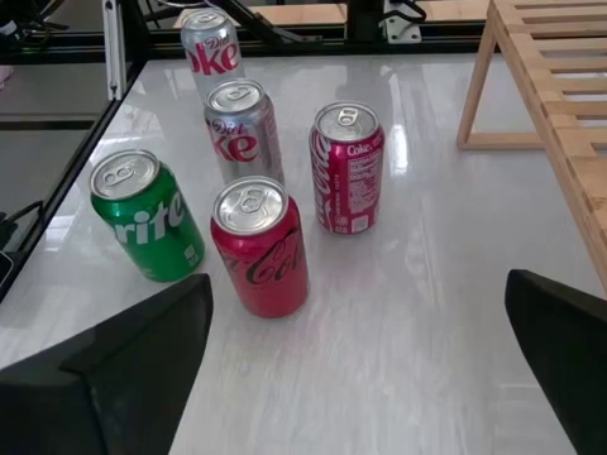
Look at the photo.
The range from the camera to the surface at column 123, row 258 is 43.2 cm.
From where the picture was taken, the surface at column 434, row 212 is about 43.2 cm away.
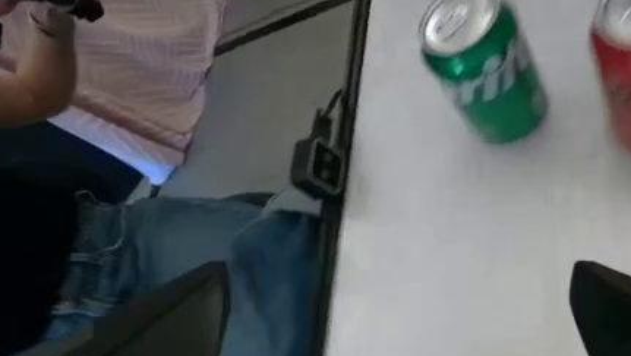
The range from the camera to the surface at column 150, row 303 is 8.3 cm.
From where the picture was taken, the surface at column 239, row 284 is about 47.7 cm away.
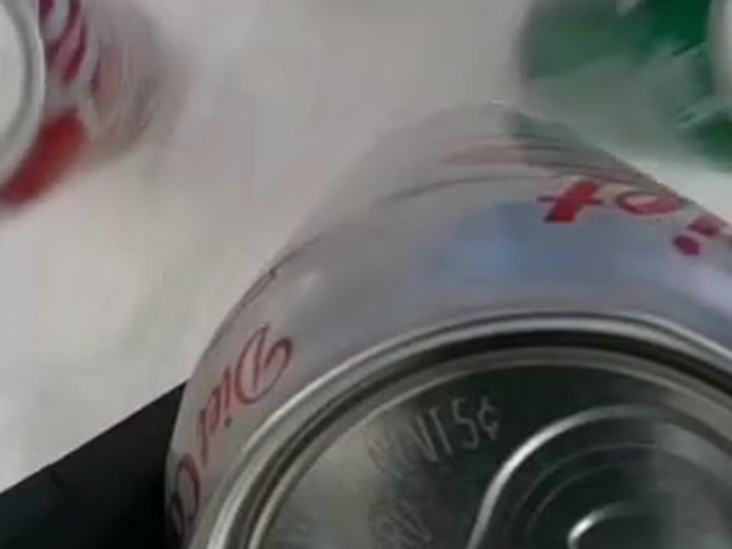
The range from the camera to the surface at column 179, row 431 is 8.0 cm.
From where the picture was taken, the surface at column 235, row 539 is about 7.0 cm away.
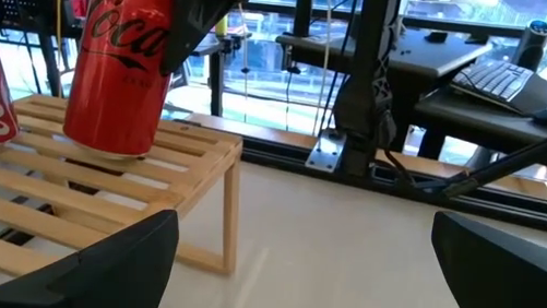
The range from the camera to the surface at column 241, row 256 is 44.0 cm.
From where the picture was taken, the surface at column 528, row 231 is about 54.6 cm away.
